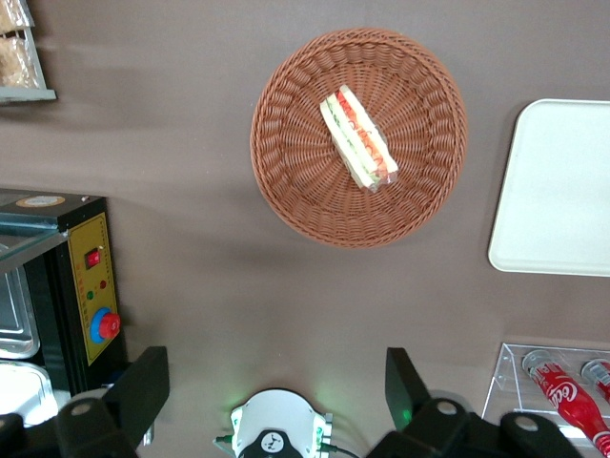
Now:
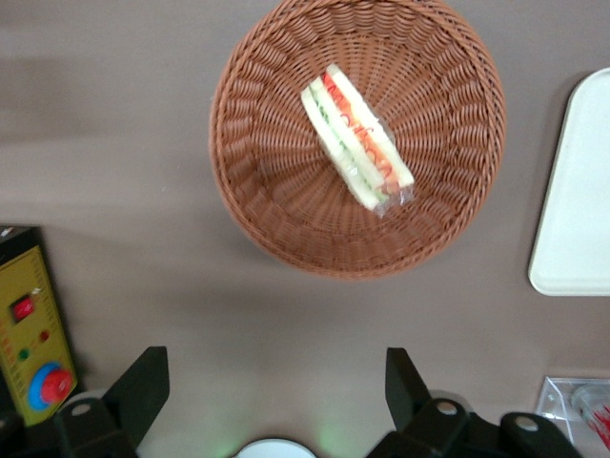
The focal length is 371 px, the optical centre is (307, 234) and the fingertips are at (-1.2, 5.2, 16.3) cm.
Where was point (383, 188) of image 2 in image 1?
[376, 172]
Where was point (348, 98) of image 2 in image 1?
[354, 110]
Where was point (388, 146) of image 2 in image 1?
[381, 144]
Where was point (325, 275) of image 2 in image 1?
[329, 242]
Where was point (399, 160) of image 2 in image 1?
[389, 154]
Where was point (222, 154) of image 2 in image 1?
[259, 145]
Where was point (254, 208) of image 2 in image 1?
[279, 189]
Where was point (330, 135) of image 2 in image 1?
[340, 134]
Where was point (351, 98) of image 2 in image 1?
[356, 110]
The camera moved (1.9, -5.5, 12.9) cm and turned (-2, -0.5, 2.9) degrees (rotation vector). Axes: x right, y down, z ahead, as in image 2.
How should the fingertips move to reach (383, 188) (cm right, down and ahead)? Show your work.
In image 1: (376, 172)
Lens distortion: small
Without the rotation = (376, 172) rotated by (2, 0.5, -2.9) degrees = (376, 155)
Parallax in y = 155 - 188 = -33 px
Pixels from centre = 155 - 234 = -79 px
Depth = (focal length × move down - pixels from centre × move ahead) / parallax = (371 × (-5.5) - (-79) × 12.9) / (-33) = (-2040.5 - (-1019.1)) / (-33) = -1021.4 / (-33) = 31.0 cm
Right of the camera = (x - centre x) × depth / focal length = (383 - 307) × 31.0 / 371 = 6.4 cm
Down from the camera = (y - centre y) × depth / focal length = (188 - 234) × 31.0 / 371 = -3.8 cm
From the fingertips = (right, down, depth) - fingertips = (6.4, -3.8, 31.0) - (-1.2, 5.2, 16.3) = (7.6, -9.0, 14.7) cm
Between the fingers? no
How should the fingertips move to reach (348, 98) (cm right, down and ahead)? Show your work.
In image 1: (354, 110)
Lens distortion: small
Without the rotation = (354, 110) rotated by (2, 0.5, -2.9) degrees = (351, 93)
Parallax in y = 93 - 98 = -5 px, too small to triangulate
Depth ≈ 34.0 cm
Right of the camera = (x - centre x) × depth / focal length = (348 - 307) × 34.0 / 371 = 3.8 cm
Down from the camera = (y - centre y) × depth / focal length = (98 - 234) × 34.0 / 371 = -12.5 cm
From the fingertips = (right, down, depth) - fingertips = (3.8, -12.5, 34.0) - (-1.2, 5.2, 16.3) = (5.0, -17.7, 17.7) cm
Between the fingers? no
